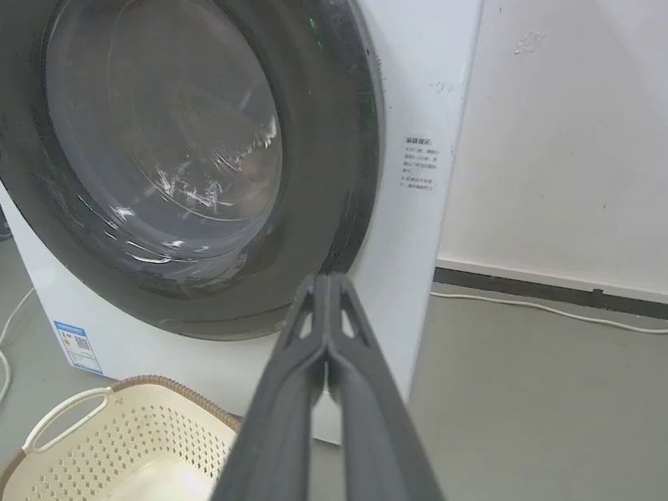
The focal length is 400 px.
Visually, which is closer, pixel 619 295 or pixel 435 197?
pixel 435 197

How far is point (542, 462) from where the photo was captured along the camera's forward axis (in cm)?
61.1

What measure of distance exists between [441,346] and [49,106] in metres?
0.77

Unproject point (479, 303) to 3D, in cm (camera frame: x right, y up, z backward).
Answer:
(34.8, -12.9, -95.9)

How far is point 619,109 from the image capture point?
2.473ft

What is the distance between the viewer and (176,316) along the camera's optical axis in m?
0.49

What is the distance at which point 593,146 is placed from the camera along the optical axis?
2.600ft

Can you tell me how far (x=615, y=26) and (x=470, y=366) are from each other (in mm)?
666

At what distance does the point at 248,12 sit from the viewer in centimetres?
32.7

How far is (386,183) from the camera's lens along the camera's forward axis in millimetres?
375

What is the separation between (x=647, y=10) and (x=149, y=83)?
0.81 metres

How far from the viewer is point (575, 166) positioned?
81.6 cm

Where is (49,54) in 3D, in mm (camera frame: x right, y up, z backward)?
(-316, 218, -422)

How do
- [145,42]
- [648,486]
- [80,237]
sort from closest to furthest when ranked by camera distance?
[145,42]
[80,237]
[648,486]

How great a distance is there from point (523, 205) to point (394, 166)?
625mm

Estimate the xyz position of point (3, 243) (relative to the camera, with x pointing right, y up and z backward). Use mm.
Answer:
(-1041, 24, -1177)

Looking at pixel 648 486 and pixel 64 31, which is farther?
pixel 648 486

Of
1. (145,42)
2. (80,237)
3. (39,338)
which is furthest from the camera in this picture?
(39,338)

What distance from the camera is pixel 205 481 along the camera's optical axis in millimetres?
549

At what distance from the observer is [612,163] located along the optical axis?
0.80m

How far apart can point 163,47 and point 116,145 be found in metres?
0.15

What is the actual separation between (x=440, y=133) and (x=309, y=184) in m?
0.12

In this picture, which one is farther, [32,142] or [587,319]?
[587,319]
